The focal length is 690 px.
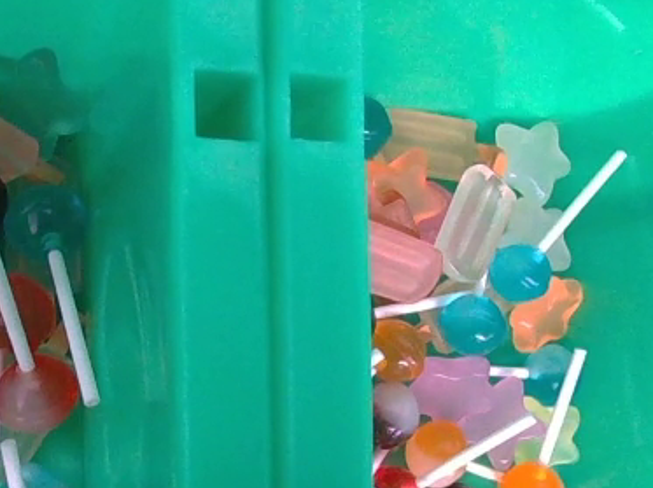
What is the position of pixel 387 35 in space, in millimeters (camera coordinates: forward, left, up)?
(150, -12, 43)

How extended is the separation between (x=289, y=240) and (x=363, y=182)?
0.012 meters

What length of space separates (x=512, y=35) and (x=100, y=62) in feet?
0.287

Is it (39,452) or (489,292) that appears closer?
(39,452)

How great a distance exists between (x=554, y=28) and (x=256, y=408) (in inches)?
4.59

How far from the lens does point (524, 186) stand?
195 mm

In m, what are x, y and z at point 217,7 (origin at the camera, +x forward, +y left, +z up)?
(0.080, 0.013, 0.027)

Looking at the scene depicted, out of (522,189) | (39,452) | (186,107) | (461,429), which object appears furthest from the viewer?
(522,189)

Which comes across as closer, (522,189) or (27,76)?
(27,76)

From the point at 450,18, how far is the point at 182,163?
9.0 cm

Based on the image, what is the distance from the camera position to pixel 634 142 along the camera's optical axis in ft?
0.643

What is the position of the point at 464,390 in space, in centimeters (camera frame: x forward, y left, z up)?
(17.9, -3.5, -3.8)

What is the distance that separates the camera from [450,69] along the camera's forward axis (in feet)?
0.550

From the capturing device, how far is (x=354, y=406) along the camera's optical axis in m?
0.078

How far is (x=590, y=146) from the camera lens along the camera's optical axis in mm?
202

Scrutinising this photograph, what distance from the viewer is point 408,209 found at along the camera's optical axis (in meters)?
0.179

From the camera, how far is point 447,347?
0.180 m

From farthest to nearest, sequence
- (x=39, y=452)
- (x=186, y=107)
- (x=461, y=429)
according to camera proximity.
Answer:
(x=461, y=429) > (x=39, y=452) > (x=186, y=107)

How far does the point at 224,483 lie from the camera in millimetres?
71

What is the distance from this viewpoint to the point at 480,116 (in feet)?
0.626

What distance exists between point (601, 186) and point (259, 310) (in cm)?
15.3

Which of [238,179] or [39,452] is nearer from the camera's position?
[238,179]
